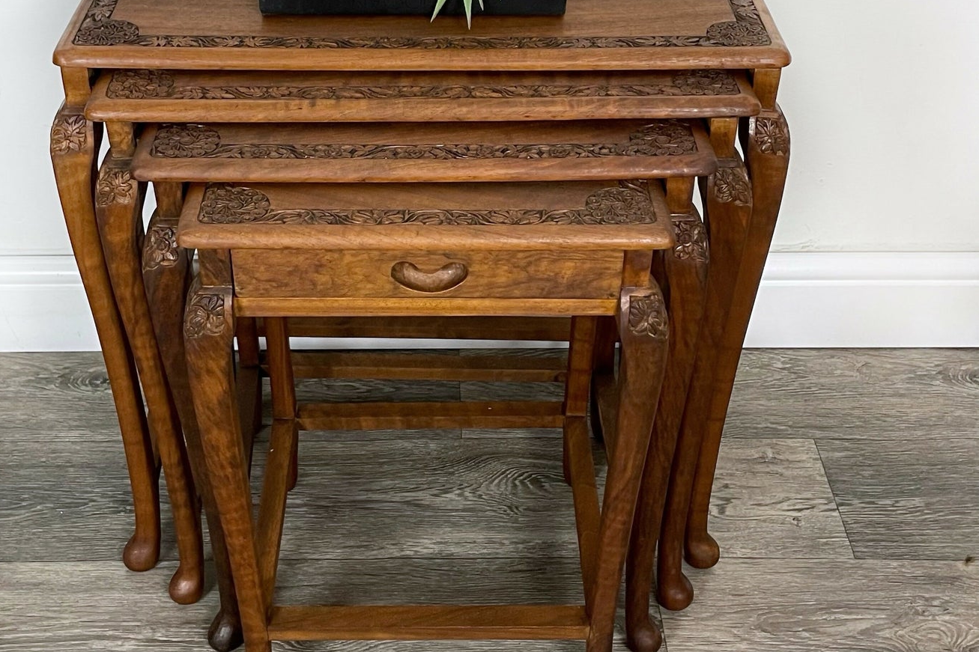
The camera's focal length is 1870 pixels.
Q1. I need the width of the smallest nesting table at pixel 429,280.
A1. roughly 0.36 meters

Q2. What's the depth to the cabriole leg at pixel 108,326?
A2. roughly 1.59 meters

